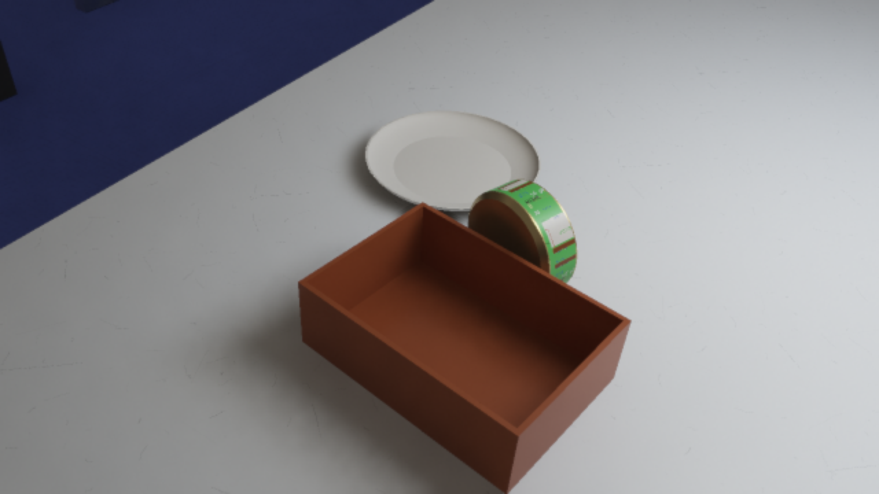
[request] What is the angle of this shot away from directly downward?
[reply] Roughly 50°.
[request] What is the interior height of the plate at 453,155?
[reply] Roughly 1.3 centimetres.
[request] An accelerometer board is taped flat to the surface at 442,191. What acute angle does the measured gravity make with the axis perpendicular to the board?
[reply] Roughly 0°.
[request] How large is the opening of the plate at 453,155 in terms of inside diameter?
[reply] Roughly 15.2 centimetres.
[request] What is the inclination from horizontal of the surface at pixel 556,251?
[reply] Roughly 63°.
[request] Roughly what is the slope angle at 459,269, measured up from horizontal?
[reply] Roughly 90°.
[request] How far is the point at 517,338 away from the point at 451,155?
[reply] Roughly 23.0 centimetres.
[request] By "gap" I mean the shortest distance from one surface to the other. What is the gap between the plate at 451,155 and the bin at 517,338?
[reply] Roughly 4.9 centimetres.
